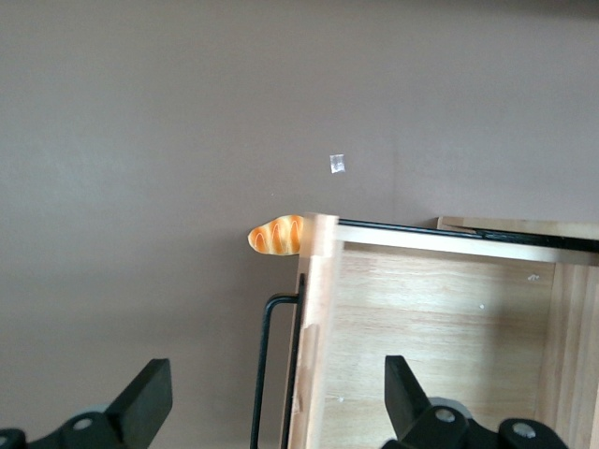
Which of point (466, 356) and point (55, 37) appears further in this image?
point (55, 37)

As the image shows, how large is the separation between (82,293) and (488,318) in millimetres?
582

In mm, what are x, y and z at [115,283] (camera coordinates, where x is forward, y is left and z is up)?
(576, 298, -86)

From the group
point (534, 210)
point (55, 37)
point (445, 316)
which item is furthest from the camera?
point (534, 210)

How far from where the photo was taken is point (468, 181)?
2.006 ft

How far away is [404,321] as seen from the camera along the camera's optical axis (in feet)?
1.31

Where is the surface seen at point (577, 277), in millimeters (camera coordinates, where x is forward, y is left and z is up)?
(347, -264, -46)

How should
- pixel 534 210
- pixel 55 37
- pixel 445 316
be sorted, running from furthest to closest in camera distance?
pixel 534 210 → pixel 55 37 → pixel 445 316

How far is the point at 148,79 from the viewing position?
1.842 feet

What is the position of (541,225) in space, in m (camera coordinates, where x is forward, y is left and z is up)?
(0.368, -0.244, 0.004)

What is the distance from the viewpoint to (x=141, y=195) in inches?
22.50

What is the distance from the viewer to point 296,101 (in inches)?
22.89

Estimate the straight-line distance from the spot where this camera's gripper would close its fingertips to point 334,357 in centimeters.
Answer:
25.1

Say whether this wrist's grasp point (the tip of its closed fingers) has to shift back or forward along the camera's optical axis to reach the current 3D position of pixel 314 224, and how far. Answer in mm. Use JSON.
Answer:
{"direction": "forward", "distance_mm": 129}

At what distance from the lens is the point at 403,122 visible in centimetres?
59.7

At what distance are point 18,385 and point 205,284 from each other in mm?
334

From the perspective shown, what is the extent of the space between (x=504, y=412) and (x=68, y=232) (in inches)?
25.69

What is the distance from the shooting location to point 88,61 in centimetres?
55.3

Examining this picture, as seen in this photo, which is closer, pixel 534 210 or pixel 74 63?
pixel 74 63

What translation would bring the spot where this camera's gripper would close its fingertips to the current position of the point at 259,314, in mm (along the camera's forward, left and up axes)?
(434, 58, -87)

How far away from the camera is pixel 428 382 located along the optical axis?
16.00 inches

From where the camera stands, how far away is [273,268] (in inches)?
23.41

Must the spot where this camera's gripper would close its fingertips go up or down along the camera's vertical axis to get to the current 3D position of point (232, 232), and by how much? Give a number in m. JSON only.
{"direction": "up", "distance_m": 0.049}

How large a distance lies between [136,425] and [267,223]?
0.48m

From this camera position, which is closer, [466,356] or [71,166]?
[466,356]

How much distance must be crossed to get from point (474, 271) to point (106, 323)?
0.55 metres

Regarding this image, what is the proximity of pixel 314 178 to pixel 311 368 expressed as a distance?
0.35m
